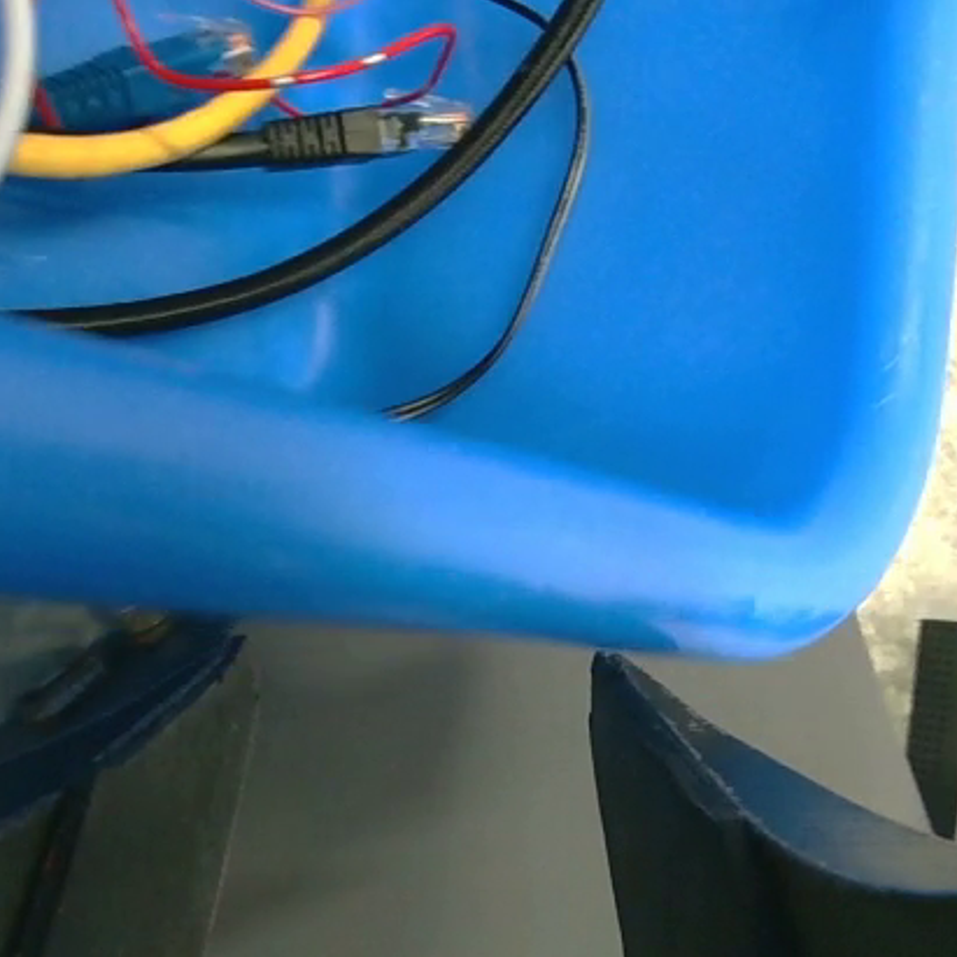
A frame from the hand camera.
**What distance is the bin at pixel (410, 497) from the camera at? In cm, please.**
8.5 cm

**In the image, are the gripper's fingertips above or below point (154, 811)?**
above

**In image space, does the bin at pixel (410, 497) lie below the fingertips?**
no

